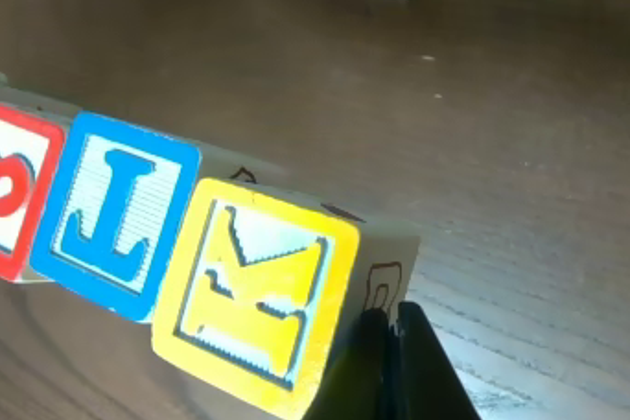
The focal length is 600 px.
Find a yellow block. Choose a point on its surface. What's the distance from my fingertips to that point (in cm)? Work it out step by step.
Where the fingertips would meet: pixel (372, 357), depth ≈ 9.5 cm
Yellow block: pixel (262, 260), depth ≈ 8.6 cm
Ahead = object depth - fingertip depth = 8.6 - 9.5 = -0.9 cm
Right of the fingertips ≈ -1.6 cm
Down from the fingertips ≈ -1.7 cm
Distance = √(ahead² + right² + down²) = √((-0.9)² + (-1.6)² + (-1.7)²) = 2.5 cm
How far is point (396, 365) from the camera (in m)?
0.08
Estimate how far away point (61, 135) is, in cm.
11.1
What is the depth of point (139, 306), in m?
0.10
